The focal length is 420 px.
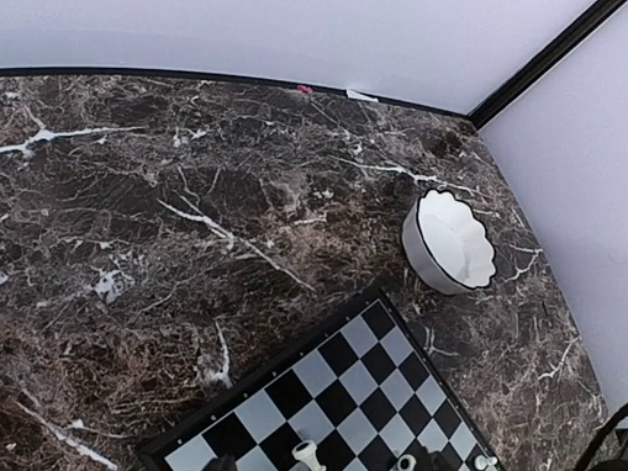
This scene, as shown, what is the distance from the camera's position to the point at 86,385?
10.37 inches

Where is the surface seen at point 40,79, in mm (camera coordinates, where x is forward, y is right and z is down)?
(357, -284, -164)

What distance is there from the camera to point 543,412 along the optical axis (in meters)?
0.494

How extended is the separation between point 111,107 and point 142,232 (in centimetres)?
14.8

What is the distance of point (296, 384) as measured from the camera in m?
0.331

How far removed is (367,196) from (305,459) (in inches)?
12.64

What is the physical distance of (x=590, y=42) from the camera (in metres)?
0.643

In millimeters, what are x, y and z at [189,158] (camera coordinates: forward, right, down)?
(409, -125, -78)

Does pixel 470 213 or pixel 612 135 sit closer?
pixel 470 213

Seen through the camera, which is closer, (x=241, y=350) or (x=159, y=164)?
(x=241, y=350)

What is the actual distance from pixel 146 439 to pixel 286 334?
0.504ft

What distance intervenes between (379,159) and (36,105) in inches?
16.81

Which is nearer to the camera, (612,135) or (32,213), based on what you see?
(32,213)

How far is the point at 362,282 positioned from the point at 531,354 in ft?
0.996

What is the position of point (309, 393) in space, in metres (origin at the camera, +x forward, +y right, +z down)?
(0.332, -0.004, 0.130)

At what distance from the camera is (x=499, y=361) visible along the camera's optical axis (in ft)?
1.621

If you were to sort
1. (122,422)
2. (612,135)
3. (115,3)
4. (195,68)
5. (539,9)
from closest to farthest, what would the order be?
(122,422) → (115,3) → (195,68) → (539,9) → (612,135)

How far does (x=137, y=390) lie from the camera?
0.281 m

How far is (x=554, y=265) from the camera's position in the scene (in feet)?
2.483

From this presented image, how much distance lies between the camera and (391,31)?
0.555 meters

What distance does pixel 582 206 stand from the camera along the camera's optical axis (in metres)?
0.701

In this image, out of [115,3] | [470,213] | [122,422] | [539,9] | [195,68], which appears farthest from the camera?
[539,9]

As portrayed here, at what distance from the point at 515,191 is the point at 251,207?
2.079 feet
